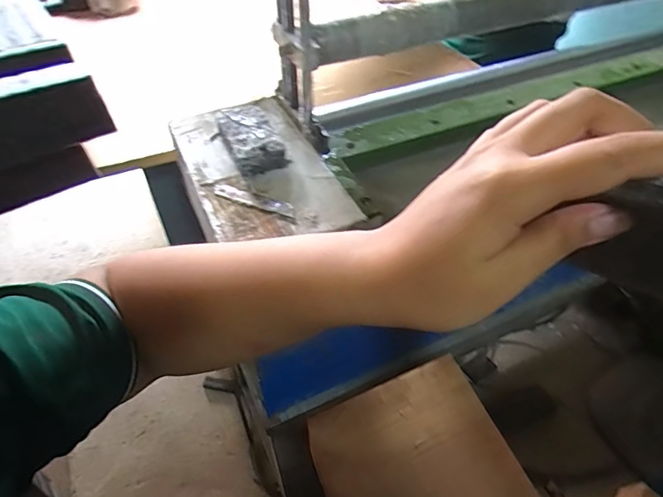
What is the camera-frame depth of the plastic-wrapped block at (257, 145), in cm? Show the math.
Opposite edges: (233, 108), (267, 172)
Actual span across the view ≈ 8.4 cm
Apparent span = sqrt((267 - 233)^2 + (172 - 108)^2) = 72 px
Focal length ≈ 450 px
Depth = focal length * actual span / apparent span = 450 * 8.4 / 72 = 52.5 cm
